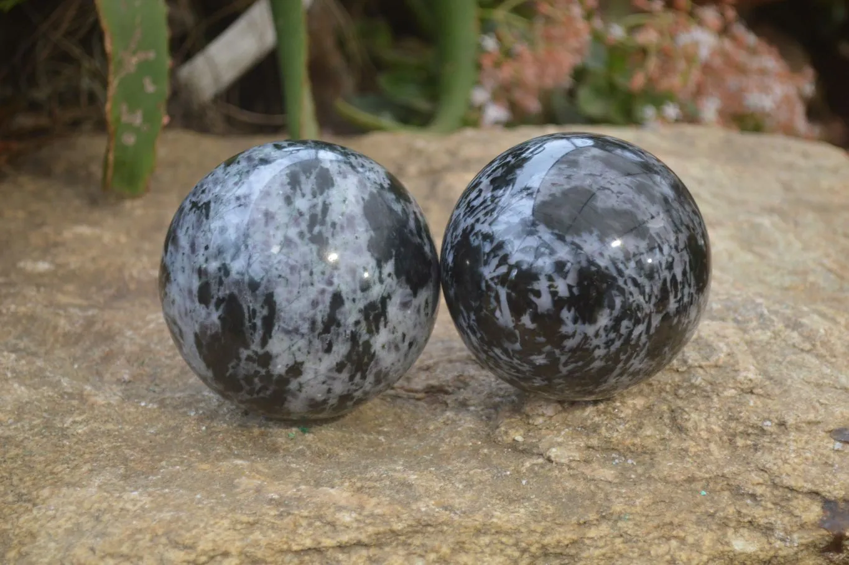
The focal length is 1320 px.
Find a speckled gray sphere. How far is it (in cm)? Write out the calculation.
Location: (300, 279)
Edges: (167, 233), (432, 327)
Span in pixels = sqrt((432 - 167)**2 + (327 - 233)**2) = 281 px
Actual span ~ 6.5 cm
Depth = focal length * actual span / span in pixels = 1320 * 6.5 / 281 = 30.5 cm
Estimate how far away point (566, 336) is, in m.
0.303
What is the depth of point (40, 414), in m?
0.324
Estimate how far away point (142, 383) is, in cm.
34.6
